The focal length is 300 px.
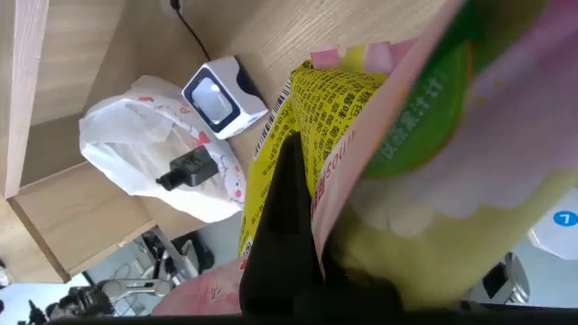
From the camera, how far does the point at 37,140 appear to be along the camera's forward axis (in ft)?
2.56

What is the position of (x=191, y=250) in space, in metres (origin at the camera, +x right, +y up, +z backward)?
(-0.690, -0.659, -2.110)

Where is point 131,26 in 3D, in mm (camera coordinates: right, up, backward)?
(-321, 270, -603)

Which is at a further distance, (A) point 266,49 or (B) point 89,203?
(B) point 89,203

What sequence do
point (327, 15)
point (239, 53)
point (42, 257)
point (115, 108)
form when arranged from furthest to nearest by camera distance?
point (42, 257) → point (115, 108) → point (239, 53) → point (327, 15)

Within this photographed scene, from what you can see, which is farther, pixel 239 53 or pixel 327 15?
pixel 239 53

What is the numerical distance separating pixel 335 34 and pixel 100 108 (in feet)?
1.49

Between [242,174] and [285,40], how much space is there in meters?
0.26

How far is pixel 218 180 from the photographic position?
586 mm

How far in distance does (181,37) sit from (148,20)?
0.09 meters

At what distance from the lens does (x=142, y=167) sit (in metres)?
0.65

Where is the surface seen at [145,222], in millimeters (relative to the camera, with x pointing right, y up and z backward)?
(-460, -207, -951)

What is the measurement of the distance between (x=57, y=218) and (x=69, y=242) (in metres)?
0.07

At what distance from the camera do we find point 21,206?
0.75m

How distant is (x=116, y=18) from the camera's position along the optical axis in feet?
1.96

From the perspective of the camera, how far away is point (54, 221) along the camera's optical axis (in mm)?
785

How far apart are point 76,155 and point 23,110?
0.47 metres

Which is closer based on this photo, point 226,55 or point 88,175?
point 226,55

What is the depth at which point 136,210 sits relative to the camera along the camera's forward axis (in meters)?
0.94

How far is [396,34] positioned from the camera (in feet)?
1.14

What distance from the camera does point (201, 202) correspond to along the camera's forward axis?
56.3 cm

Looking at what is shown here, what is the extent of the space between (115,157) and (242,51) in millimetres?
333

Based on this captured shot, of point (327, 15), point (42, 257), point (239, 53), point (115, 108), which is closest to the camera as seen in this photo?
point (327, 15)
